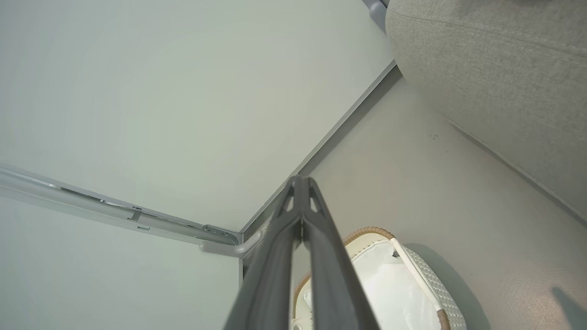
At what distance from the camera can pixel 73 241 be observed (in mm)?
591

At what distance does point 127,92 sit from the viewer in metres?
0.585

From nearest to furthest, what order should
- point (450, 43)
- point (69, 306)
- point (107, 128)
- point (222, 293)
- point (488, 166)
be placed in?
point (450, 43)
point (488, 166)
point (69, 306)
point (107, 128)
point (222, 293)

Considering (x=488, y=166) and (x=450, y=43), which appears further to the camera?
(x=488, y=166)

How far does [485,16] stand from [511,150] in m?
0.166

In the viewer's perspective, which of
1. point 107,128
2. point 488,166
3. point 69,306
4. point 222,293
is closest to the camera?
point 488,166

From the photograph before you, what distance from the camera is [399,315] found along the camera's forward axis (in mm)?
399

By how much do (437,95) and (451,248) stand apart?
0.969 feet

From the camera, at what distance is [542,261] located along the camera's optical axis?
1.046 ft

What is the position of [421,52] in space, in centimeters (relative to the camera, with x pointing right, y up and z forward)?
(17.0, 14.8, 29.2)

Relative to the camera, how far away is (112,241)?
2.160 feet

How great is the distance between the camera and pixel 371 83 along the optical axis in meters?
0.695

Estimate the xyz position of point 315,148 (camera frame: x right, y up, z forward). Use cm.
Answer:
(8.1, 5.8, 80.8)

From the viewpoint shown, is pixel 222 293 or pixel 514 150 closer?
pixel 514 150

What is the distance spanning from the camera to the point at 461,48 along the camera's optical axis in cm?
22.5

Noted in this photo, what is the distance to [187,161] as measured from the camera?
748 mm

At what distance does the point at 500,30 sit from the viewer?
0.181 m

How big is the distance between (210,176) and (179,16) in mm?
487

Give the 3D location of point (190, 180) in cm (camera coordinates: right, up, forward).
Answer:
(-36.3, -5.6, 79.7)

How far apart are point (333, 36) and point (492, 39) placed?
0.474 m

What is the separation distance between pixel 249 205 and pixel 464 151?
0.731 m

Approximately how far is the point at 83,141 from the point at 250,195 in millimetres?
544

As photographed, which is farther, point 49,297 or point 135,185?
point 135,185
